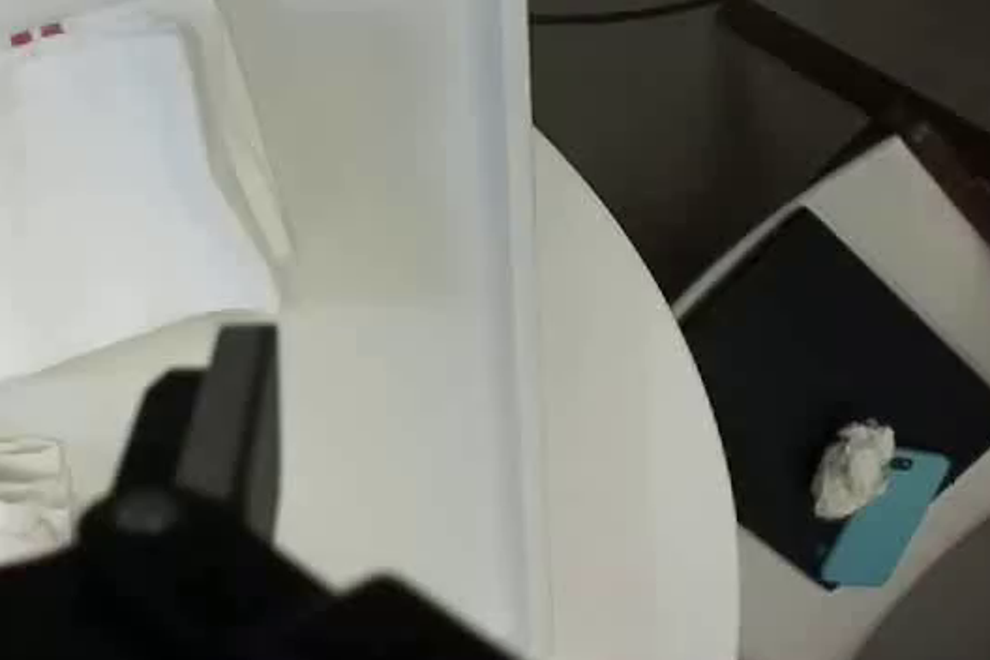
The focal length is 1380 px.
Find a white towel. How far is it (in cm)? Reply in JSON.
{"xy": [64, 186], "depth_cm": 62.6}
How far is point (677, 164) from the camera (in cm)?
154.4
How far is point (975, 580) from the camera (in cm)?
115.8
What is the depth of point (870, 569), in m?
1.129
